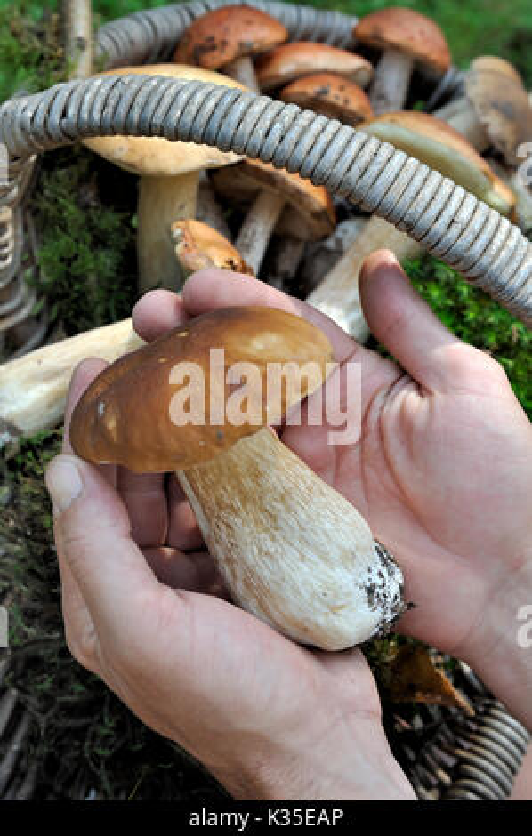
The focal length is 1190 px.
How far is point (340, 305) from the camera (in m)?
0.61
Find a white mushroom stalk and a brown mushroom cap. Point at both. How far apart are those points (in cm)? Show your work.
White mushroom stalk: pixel (292, 546), depth ≈ 45.8 cm
Brown mushroom cap: pixel (152, 390), depth ≈ 41.2 cm
Gap in the image plane ≈ 7.7 cm
Depth gap = 45.8 − 41.2 = 4.6 cm
Straight-line distance = √(gap in the image plane² + depth gap²) = √(7.7² + 4.6²) = 9.0 cm
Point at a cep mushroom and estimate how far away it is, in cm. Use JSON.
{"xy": [246, 475], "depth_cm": 46.1}
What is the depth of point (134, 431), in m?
0.41
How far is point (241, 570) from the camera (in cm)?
46.4
